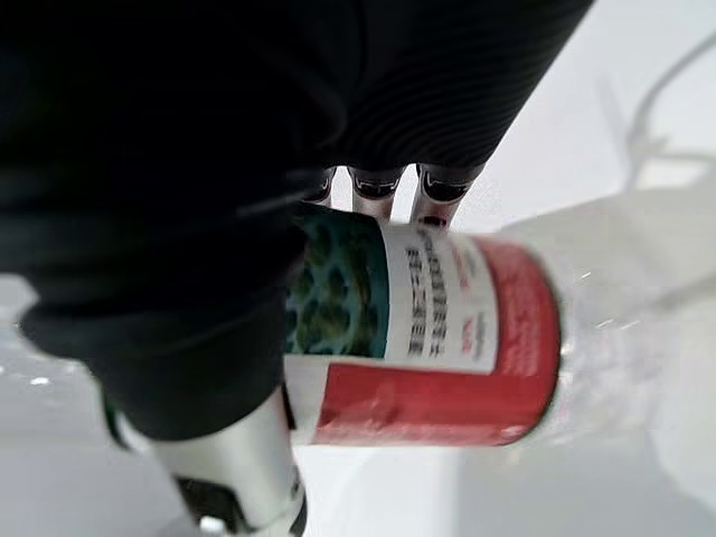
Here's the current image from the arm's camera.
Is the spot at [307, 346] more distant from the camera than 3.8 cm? yep
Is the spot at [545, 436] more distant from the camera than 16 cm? nope
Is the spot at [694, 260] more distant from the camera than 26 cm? nope
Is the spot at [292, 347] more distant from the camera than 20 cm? nope
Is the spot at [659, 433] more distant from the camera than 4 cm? yep
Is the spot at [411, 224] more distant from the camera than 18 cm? nope
